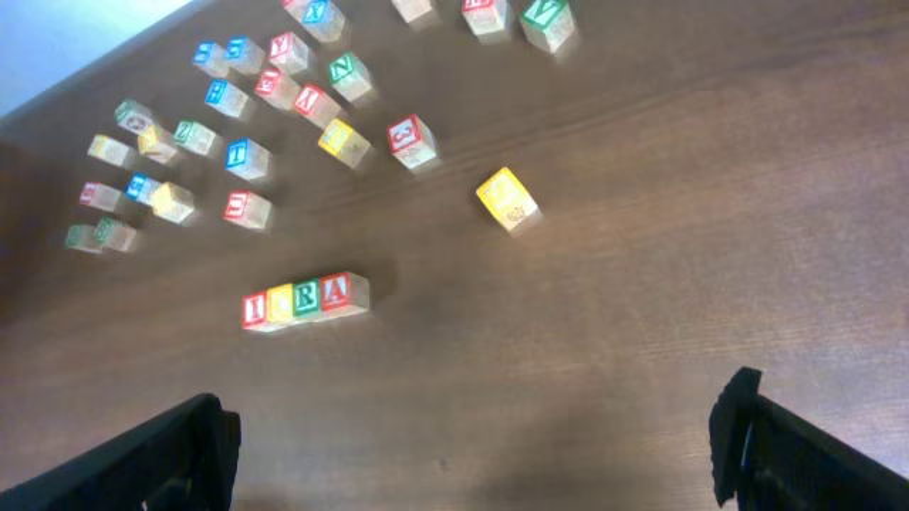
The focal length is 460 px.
How wide does the hand have to open to take the block near (506,199)?
Options: 2.9 centimeters | 5.6 centimeters
2.9 centimeters
Quick question, how long is the block near (506,199)?
Options: 7.7 centimeters | 4.1 centimeters
4.1 centimeters
What's the range from the camera to the block near (506,199)?
Options: 59.7 centimeters | 34.4 centimeters
34.4 centimeters
Roughly how far is the block near (506,199) from the cube near (247,210) in the actual scene?
Options: 39.9 centimeters | 27.4 centimeters
27.4 centimeters
